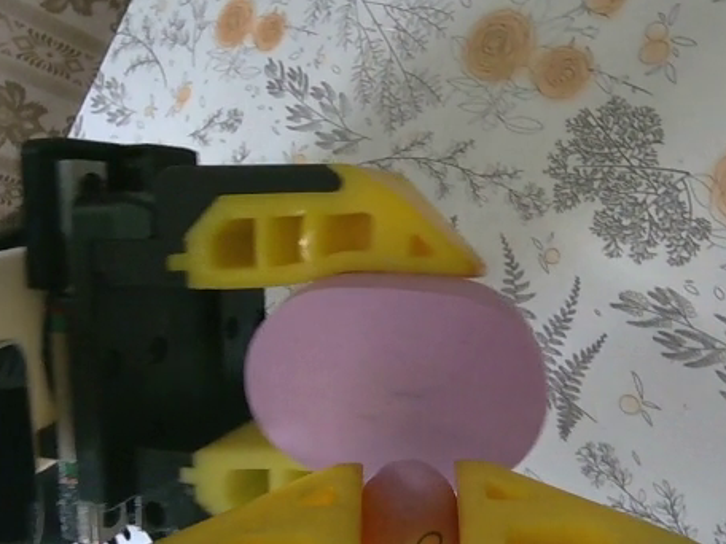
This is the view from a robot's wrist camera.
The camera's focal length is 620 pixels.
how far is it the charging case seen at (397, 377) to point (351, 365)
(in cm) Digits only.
0.9
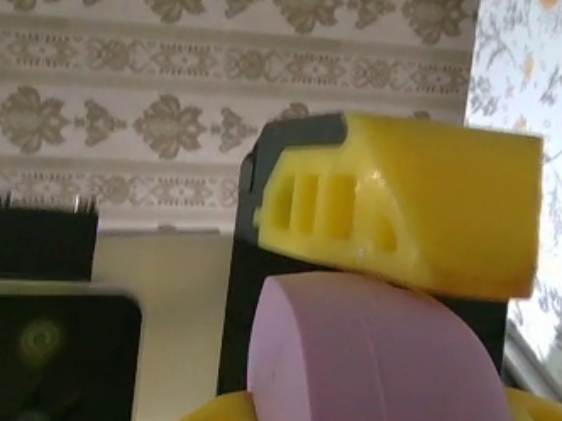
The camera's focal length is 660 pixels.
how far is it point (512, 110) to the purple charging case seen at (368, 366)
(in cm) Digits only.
49.9
